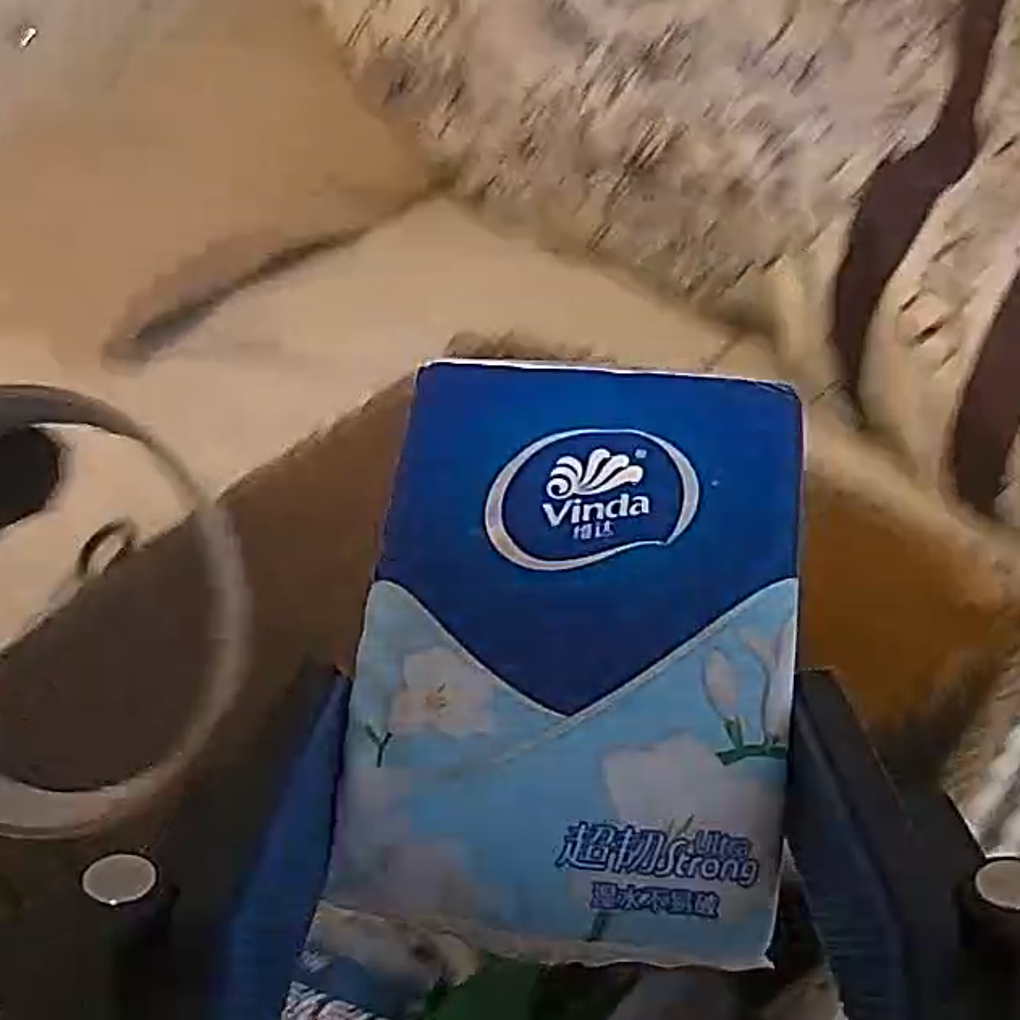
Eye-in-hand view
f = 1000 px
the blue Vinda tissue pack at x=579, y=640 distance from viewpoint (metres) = 0.100
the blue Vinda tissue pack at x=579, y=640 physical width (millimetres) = 45
